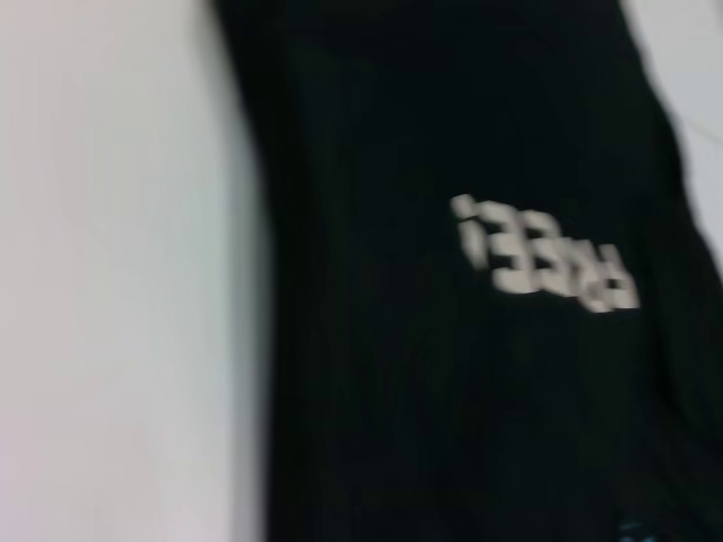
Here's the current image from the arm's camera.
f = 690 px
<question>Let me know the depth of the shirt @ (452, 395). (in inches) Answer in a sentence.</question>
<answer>The shirt @ (452, 395) lies at roughly 12.2 inches from the camera.</answer>
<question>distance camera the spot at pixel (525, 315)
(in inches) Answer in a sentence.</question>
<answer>From the lens, the spot at pixel (525, 315) is about 14.5 inches away.</answer>
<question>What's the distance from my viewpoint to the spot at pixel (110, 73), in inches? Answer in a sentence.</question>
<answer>The z-distance from the camera to the spot at pixel (110, 73) is 9.8 inches.</answer>
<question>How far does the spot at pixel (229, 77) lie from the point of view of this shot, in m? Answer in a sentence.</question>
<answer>The estimated depth of the spot at pixel (229, 77) from the camera is 0.290 metres.</answer>
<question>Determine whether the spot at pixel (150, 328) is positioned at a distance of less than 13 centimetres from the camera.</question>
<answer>no</answer>
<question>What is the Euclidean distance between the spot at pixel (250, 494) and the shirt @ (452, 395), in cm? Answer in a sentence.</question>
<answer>The segment joining the spot at pixel (250, 494) and the shirt @ (452, 395) has a length of 11.2 centimetres.</answer>
